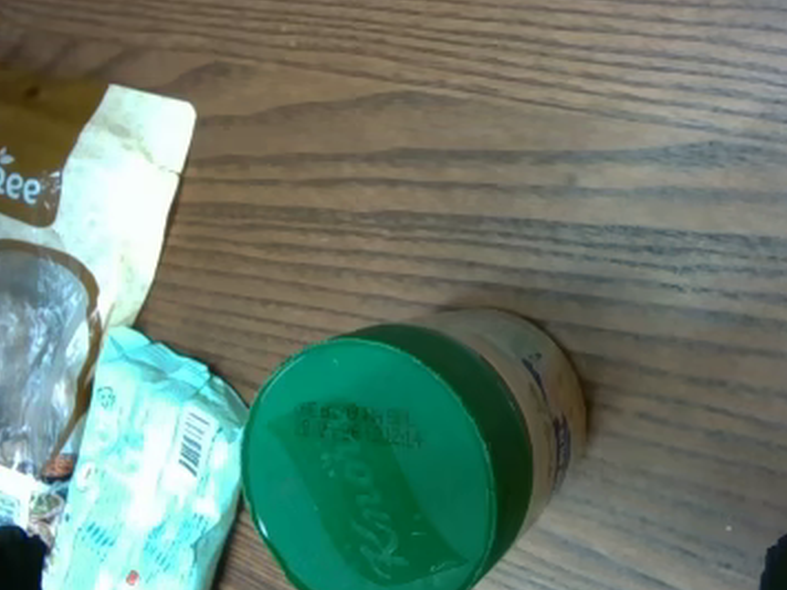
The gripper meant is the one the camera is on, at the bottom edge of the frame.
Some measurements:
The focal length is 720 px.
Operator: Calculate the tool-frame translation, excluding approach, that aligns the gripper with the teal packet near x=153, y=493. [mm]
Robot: It's 104 millimetres left and 110 millimetres down.
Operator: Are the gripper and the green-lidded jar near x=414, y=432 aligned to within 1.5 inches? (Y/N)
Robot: Y
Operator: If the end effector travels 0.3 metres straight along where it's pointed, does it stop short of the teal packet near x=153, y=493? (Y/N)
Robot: N
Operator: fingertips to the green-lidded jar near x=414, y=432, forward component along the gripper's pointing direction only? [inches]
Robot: About 2.2 inches along the axis.
